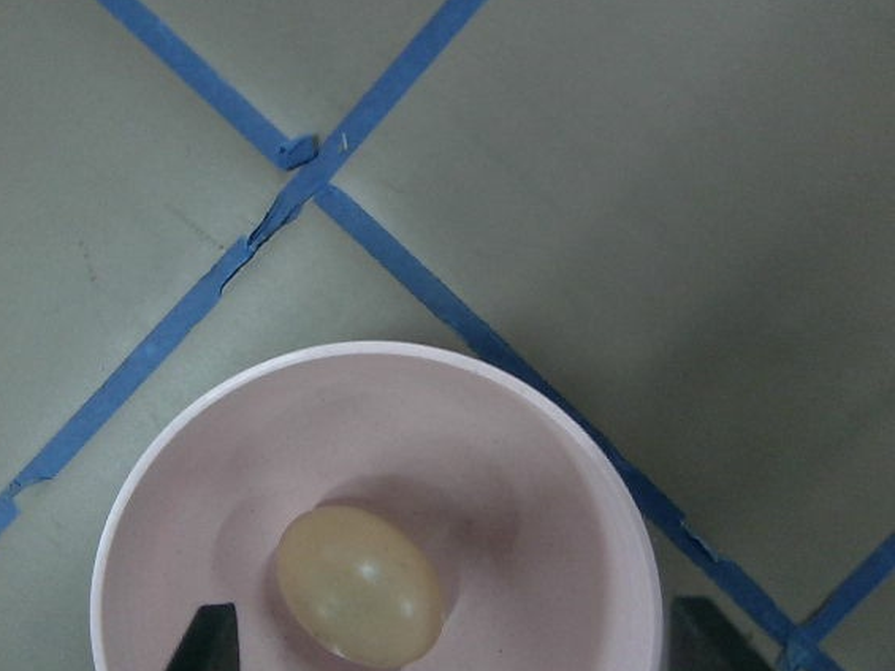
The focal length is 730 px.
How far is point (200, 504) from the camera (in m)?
0.23
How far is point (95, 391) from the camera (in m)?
0.25
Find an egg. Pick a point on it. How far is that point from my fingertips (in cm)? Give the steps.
Where the fingertips would meet: pixel (449, 622), depth ≈ 16.0 cm
Egg: pixel (358, 586), depth ≈ 21.4 cm
Forward = object depth − fingertip depth = 21.4 − 16.0 = 5.4 cm
Right of the fingertips ≈ -2.2 cm
Down from the fingertips ≈ 0.9 cm
Straight-line distance = √(forward² + right² + down²) = √(5.4² + (-2.2)² + 0.9²) = 5.9 cm
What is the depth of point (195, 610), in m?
0.23
